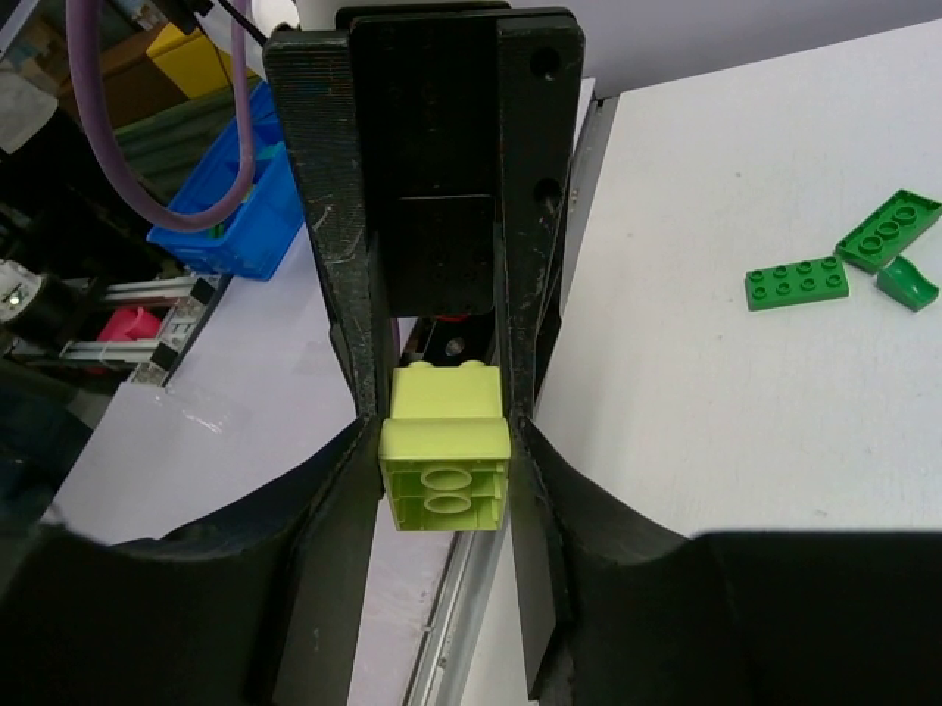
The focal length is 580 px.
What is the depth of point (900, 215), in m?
0.413
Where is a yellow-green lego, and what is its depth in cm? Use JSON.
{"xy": [446, 433], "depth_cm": 14.4}
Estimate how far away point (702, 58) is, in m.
0.618
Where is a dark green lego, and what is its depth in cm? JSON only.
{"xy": [901, 280], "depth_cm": 38.0}
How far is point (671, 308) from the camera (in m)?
0.470
